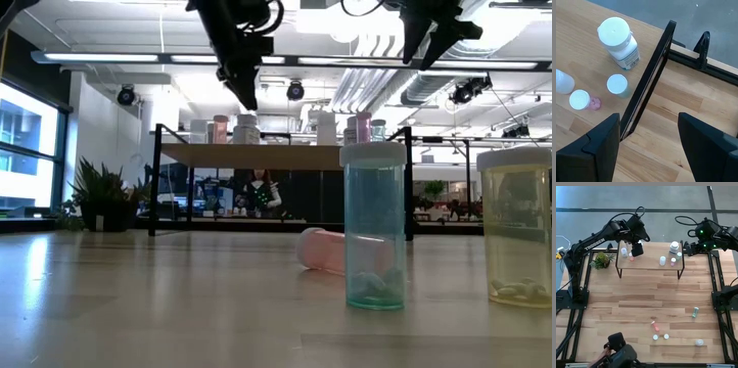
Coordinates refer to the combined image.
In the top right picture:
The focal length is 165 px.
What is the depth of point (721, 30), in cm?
133.1
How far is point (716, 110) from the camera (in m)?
0.397
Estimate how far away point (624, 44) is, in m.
0.203
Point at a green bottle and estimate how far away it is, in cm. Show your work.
Pixel: (617, 84)
Endpoints: (615, 94), (624, 76)
Size in the image = √((624 - 615)² + (94 - 76)²) = 20 px
Actual size ≈ 2.6 cm
Distance from the camera = focal length · actual size / size in the image = 165 · 2.6 / 20 = 21.4 cm
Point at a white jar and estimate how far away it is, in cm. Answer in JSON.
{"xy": [617, 43], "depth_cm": 19.8}
